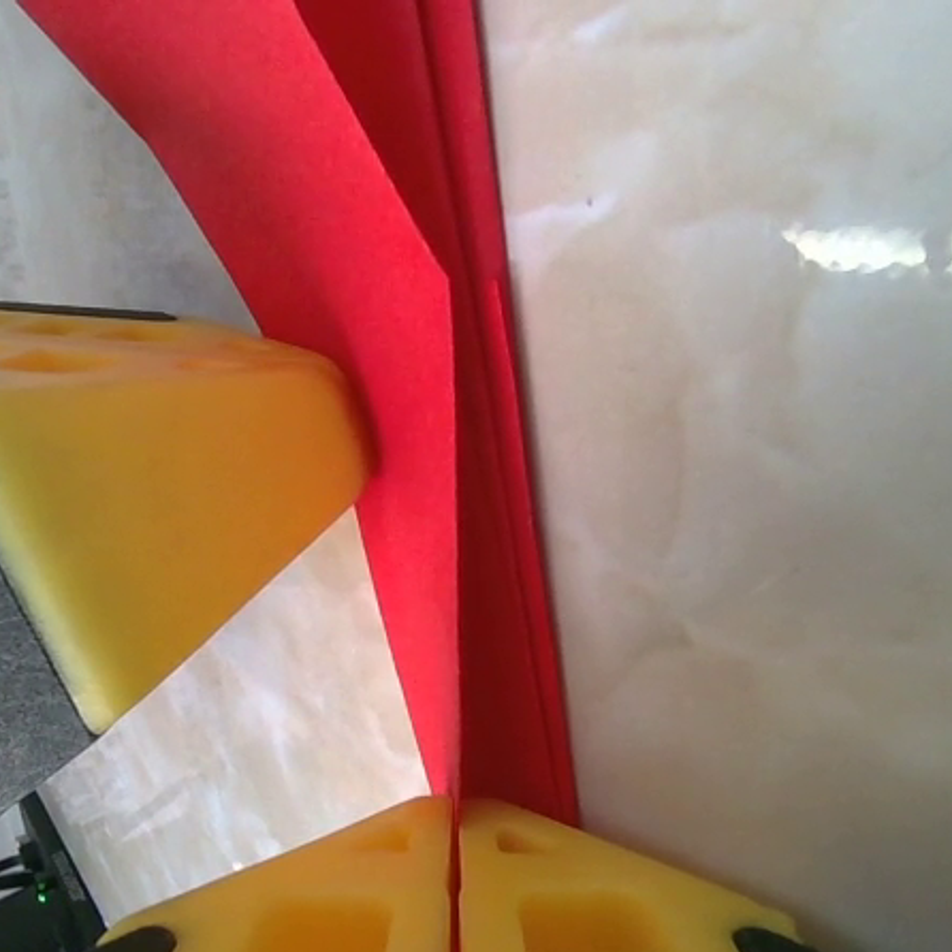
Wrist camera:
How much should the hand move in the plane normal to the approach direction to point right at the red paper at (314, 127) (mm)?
It's 14 mm to the left and 72 mm up in the gripper's frame.
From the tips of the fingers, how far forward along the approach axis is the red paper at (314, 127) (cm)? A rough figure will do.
2 cm.
